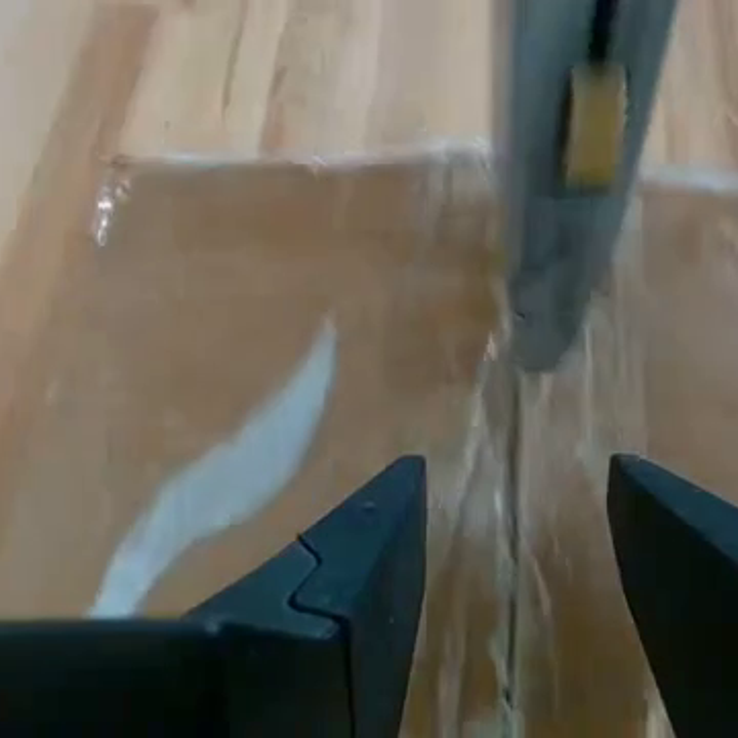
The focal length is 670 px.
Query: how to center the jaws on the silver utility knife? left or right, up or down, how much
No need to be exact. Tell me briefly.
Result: 0.00 metres right and 0.07 metres up, roughly.
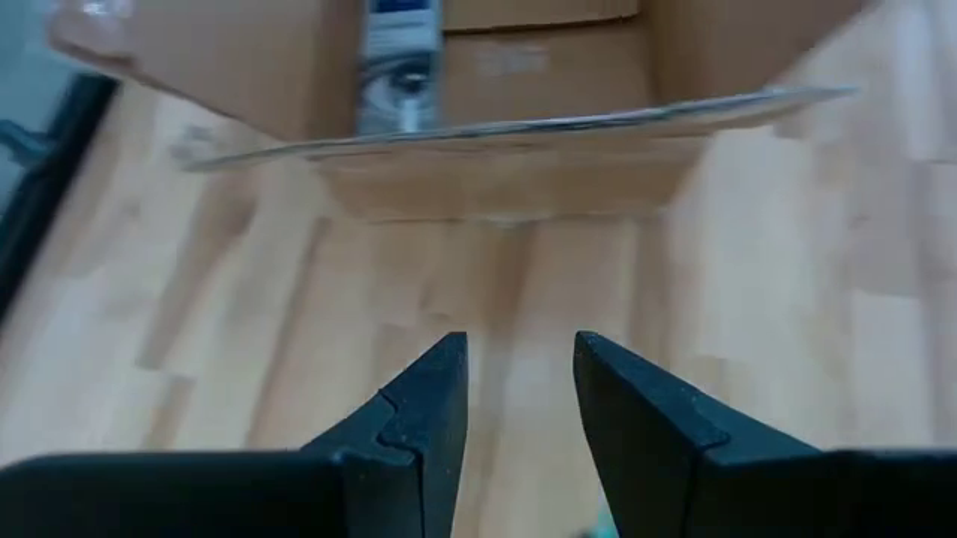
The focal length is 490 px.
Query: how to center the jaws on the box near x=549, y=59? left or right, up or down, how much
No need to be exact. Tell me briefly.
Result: 0.04 metres right and 0.08 metres up, roughly.
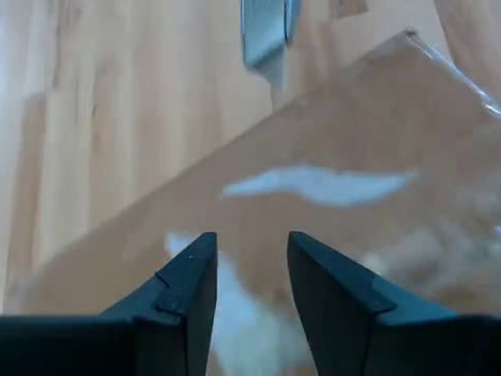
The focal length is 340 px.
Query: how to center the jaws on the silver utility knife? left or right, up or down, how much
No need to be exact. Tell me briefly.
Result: 0.03 metres right and 0.09 metres up, roughly.
